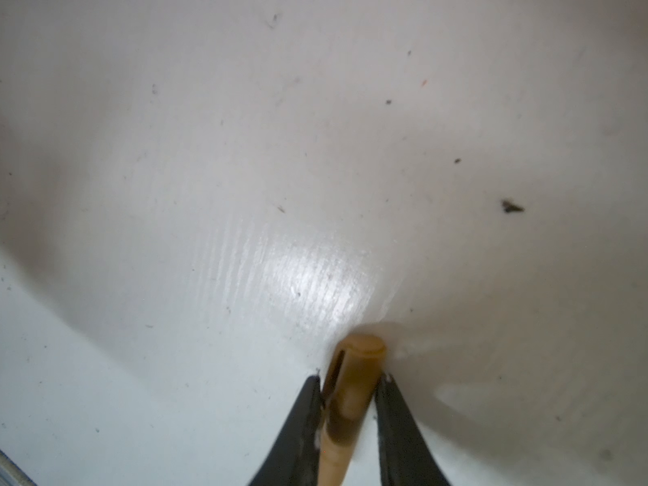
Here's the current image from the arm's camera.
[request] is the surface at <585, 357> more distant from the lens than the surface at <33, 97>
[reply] nope
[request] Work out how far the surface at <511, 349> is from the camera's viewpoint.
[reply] 8.0 cm
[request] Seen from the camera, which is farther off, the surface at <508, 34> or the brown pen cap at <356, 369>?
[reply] the brown pen cap at <356, 369>
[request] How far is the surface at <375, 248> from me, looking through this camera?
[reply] 8.8 cm
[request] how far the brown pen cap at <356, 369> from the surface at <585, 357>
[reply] 6.6 cm
